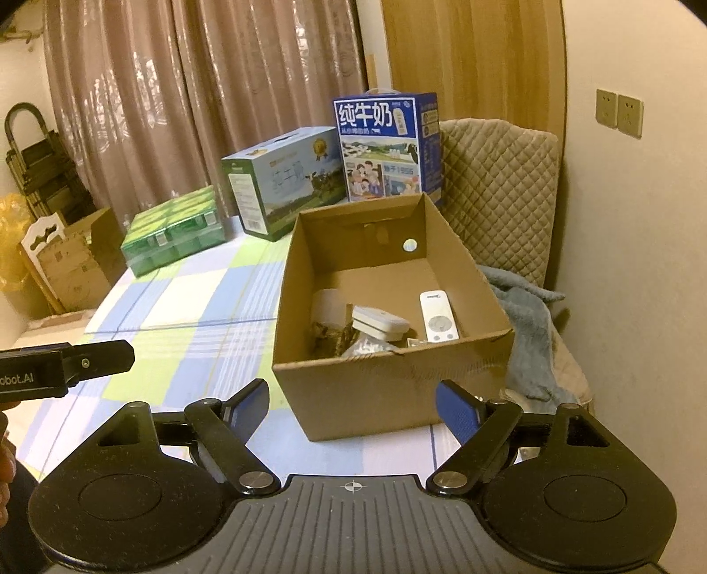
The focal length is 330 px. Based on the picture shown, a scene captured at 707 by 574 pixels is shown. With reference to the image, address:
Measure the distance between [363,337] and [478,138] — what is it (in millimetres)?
615

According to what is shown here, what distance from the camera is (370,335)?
0.415 m

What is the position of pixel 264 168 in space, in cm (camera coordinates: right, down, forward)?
(-18.7, -28.7, 63.2)

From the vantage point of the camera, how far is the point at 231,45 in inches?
45.37

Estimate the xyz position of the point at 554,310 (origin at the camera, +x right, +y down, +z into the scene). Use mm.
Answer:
(679, 12, 974)

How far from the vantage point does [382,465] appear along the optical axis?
1.034 feet

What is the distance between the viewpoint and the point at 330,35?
1.166 m

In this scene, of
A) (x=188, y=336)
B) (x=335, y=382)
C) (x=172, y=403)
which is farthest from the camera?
(x=188, y=336)

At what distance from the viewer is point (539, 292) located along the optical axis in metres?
0.827

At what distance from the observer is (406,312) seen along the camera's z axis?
49.1cm

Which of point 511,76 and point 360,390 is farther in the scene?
point 511,76

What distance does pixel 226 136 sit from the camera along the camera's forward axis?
1429 millimetres

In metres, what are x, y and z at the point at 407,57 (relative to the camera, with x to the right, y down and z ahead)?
(0.129, -0.592, 0.616)

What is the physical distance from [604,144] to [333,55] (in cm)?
126.2

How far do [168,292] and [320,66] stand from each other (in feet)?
4.171

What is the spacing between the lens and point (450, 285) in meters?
0.456

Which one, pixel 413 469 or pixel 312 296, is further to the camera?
pixel 312 296

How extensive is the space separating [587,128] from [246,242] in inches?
36.60

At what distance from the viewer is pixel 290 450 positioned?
0.342m

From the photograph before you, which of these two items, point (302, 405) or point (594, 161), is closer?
point (302, 405)

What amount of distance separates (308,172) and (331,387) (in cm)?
59.8

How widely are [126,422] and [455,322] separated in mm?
439

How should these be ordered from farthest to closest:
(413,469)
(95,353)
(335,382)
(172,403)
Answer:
(172,403)
(413,469)
(335,382)
(95,353)
